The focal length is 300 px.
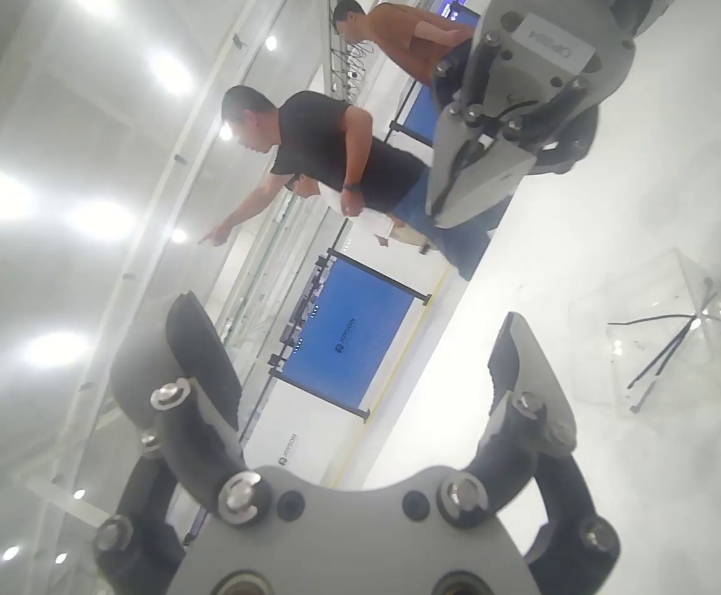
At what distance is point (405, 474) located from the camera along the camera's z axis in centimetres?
48.8

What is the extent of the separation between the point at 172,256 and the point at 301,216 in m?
2.089

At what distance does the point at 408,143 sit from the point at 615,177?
3.121m

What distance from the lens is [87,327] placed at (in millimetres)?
3313

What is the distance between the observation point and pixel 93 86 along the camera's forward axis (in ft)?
7.837

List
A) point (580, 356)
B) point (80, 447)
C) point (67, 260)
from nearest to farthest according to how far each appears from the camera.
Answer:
point (580, 356)
point (67, 260)
point (80, 447)

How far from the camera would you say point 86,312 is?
126.92 inches

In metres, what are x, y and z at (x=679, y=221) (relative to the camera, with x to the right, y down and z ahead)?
(0.279, -0.067, 0.239)

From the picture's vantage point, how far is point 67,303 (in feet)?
9.757

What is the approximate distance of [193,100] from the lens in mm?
3360

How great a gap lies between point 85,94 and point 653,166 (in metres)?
3.783

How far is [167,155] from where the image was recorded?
132.86 inches

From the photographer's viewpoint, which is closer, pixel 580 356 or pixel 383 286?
pixel 580 356

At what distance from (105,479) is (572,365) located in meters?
6.322

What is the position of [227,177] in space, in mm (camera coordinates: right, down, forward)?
(-1921, -1733, 4217)

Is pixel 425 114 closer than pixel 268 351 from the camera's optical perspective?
Yes

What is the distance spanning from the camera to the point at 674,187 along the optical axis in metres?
0.256
